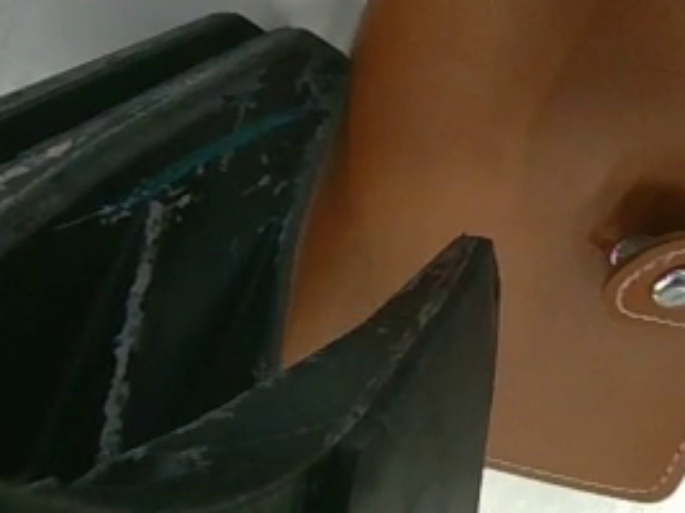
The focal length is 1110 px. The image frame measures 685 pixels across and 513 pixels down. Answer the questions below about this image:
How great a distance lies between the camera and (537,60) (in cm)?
13.6

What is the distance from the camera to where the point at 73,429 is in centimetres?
14.2

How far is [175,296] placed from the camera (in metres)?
0.151

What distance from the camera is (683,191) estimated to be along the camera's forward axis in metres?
0.142

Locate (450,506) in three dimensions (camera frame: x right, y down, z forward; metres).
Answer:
(0.011, 0.024, 0.111)

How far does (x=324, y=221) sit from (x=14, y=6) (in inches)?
2.48

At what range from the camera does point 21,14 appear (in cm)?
18.6

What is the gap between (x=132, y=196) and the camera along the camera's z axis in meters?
0.143

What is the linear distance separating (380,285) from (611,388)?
37 mm

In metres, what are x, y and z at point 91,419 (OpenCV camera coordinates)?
(-0.028, 0.019, 0.144)

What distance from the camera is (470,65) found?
0.139 metres

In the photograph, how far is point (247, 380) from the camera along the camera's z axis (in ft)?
0.530

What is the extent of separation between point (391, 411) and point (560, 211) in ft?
0.215

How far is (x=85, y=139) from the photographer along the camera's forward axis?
0.473 ft

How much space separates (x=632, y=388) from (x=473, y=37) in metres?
0.061

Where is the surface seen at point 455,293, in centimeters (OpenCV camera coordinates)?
(1.2, 0.4, 12.0)

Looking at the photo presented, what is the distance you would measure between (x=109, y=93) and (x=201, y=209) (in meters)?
0.022

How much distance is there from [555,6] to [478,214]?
0.032 metres
